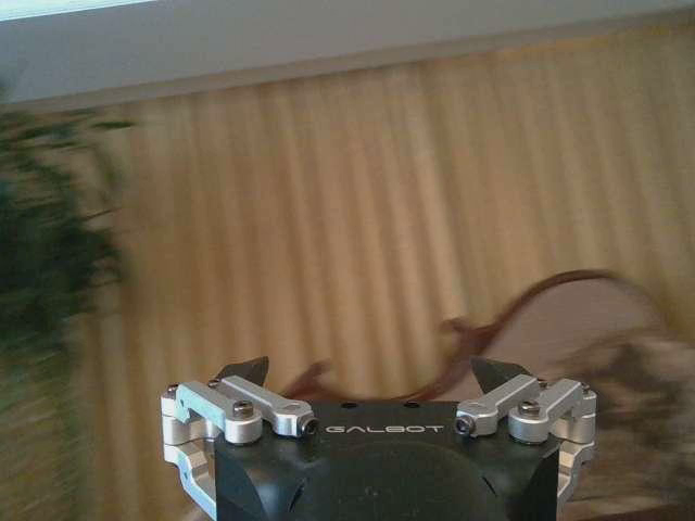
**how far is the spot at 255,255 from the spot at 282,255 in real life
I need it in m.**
0.1

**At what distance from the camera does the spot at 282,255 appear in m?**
1.5

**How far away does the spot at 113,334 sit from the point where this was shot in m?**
1.4

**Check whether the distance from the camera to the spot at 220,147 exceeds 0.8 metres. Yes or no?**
yes

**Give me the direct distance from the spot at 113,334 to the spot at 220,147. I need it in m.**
0.7

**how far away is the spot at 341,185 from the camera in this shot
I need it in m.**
1.5

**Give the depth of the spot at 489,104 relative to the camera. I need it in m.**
1.5

